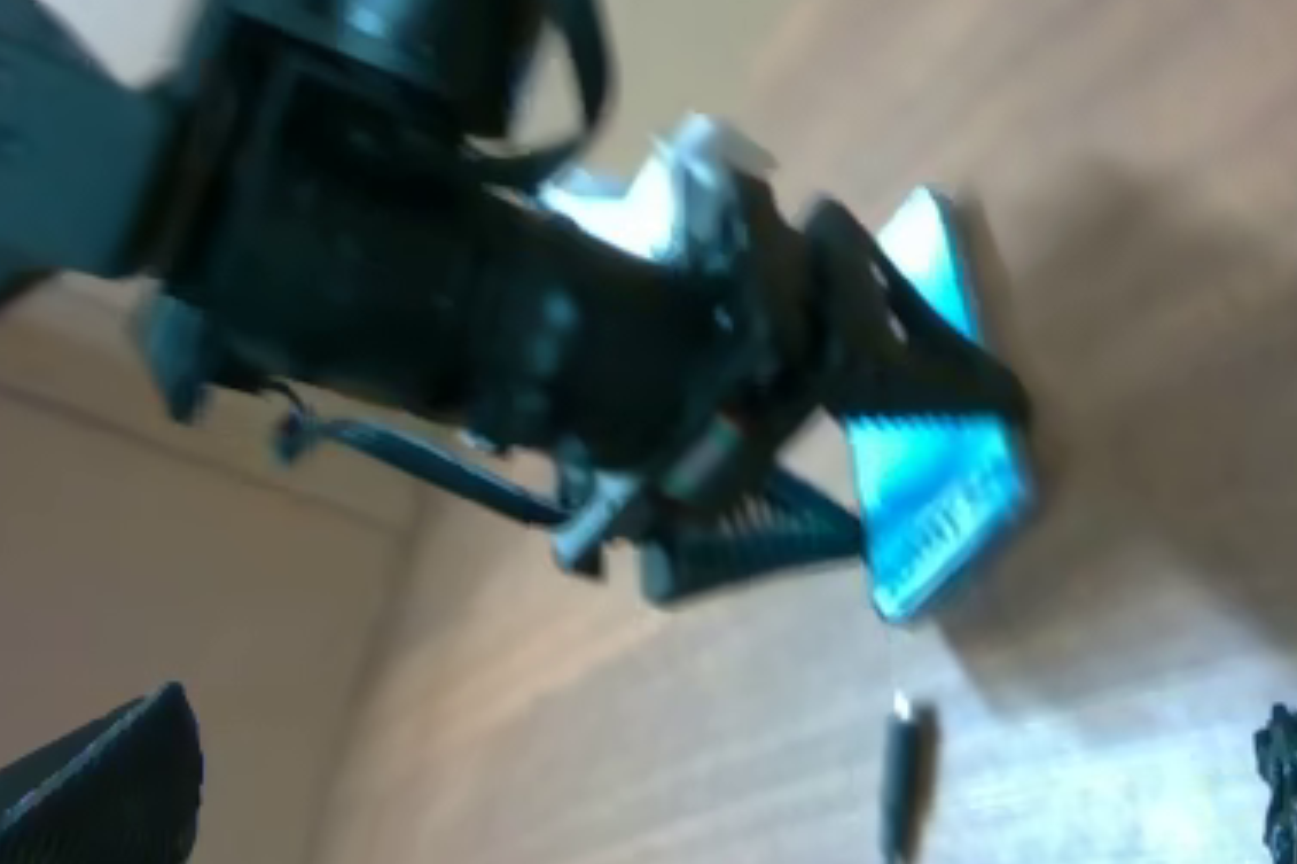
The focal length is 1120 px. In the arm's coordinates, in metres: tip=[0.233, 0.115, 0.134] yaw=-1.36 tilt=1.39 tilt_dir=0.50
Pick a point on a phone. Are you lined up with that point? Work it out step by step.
Phone: at (944, 469)
Spot straight below the gripper: right of the image
Error right in the image ≈ -0.099 m
Error up in the image ≈ 0.162 m
Image right, in the arm's axes = (cos(yaw), sin(yaw)) = (cos(-1.36), sin(-1.36)) = (0.209, -0.978)
Image up, in the arm's axes = (-sin(yaw), cos(yaw)) = (0.978, 0.209)
Move = error right × image right + error up × image up = -0.099 × (0.209, -0.978) + 0.162 × (0.978, 0.209) = (0.138, 0.131) m
Goal = tip + move = (0.233, 0.115) + (0.138, 0.131) = (0.371, 0.246) m
Length of the move = √(0.138² + 0.131²) = 0.190 m
Lined up (within 0.02 m)? 0.190 ≥ 0.02, so no
